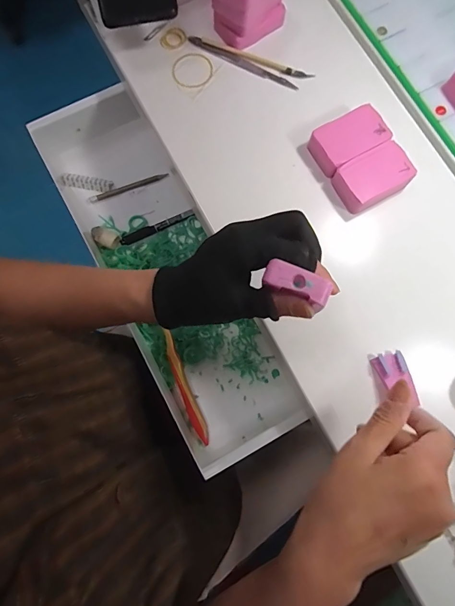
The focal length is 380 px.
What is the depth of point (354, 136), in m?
0.373
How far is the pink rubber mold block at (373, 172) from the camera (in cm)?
37.5
